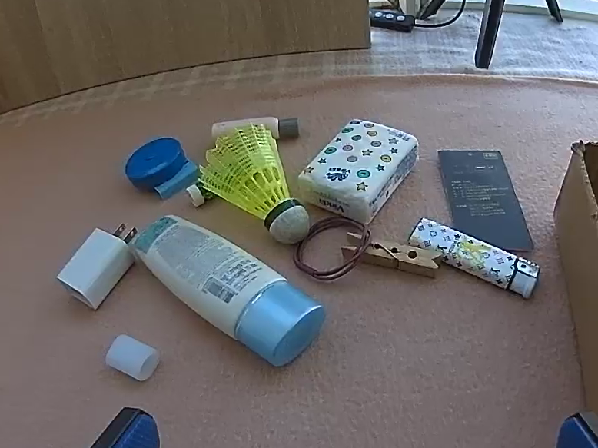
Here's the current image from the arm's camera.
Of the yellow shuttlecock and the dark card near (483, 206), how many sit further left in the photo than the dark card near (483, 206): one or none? one
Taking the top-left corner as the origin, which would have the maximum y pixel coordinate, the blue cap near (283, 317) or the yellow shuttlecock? the blue cap
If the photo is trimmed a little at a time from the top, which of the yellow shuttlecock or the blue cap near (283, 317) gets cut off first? the yellow shuttlecock
